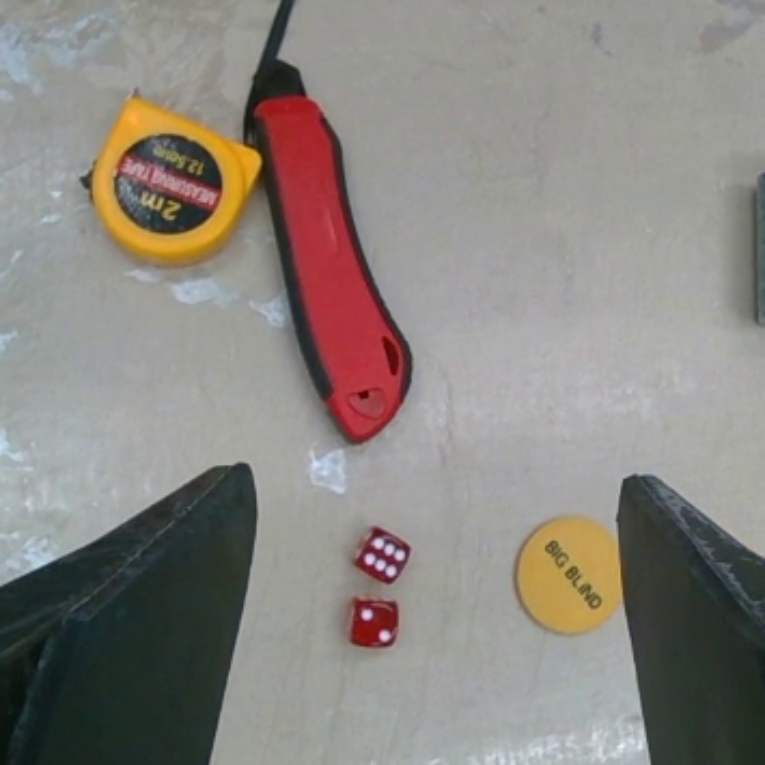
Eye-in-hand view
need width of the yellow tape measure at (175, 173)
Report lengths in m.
around 0.056 metres
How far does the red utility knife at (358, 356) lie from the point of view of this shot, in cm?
around 36.5 centimetres
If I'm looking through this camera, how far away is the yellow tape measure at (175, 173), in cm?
around 35.8 centimetres
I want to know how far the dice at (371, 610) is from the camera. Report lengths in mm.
around 359 millimetres
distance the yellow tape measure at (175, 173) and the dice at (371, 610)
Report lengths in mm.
around 185 millimetres
